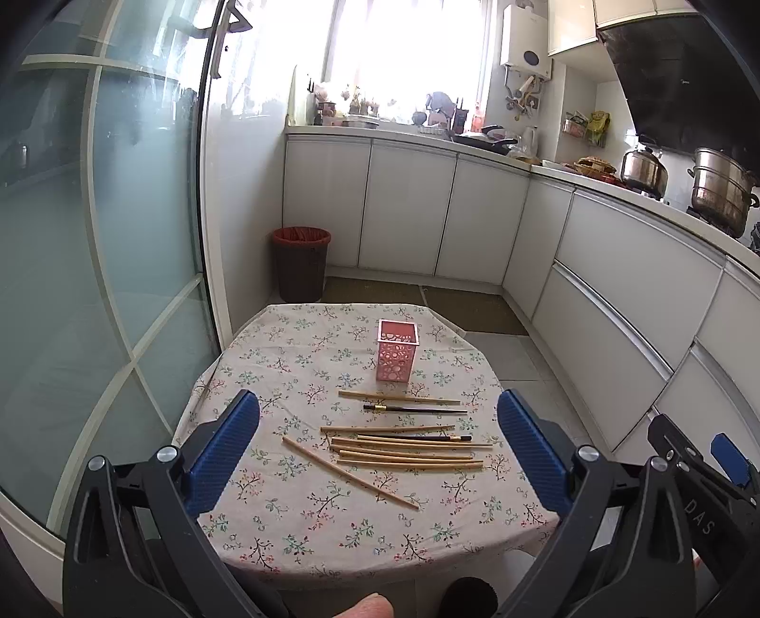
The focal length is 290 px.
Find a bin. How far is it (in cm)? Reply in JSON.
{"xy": [301, 264], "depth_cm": 118.6}
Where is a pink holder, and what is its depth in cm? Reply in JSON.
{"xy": [396, 352], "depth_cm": 55.0}
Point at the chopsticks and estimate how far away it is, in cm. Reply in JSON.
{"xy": [408, 443], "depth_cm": 45.8}
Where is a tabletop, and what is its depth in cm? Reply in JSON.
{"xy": [295, 532], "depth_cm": 30.0}
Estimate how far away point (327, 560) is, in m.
0.27
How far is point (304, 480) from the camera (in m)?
0.38
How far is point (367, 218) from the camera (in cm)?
137.0
